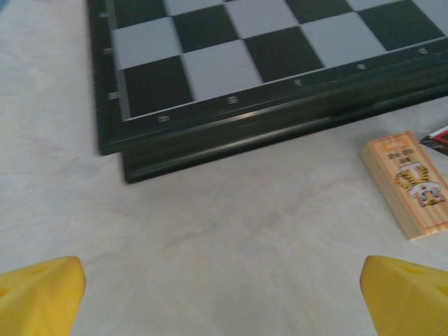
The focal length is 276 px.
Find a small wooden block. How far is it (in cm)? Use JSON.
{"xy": [406, 185], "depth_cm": 15.4}
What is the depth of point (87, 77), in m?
0.225
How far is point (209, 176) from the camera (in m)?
0.180
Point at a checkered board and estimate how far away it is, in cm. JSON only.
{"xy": [245, 63], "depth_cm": 16.6}
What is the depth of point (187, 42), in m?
0.179
